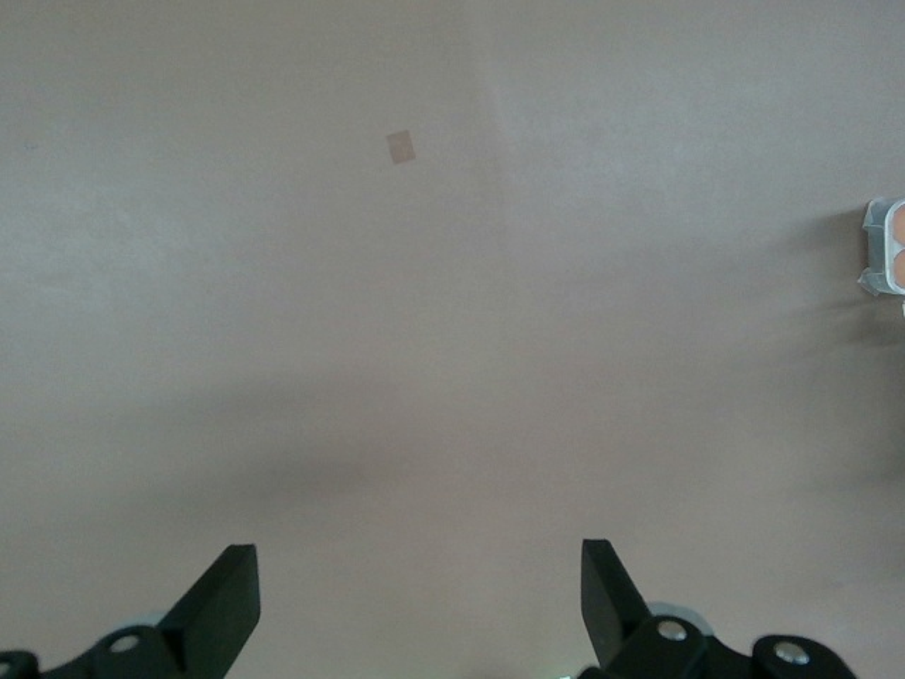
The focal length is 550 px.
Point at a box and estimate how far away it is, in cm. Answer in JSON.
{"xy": [883, 248], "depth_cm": 56.3}
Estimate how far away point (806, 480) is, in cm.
62.8
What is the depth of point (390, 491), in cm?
61.9
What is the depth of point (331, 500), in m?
0.619
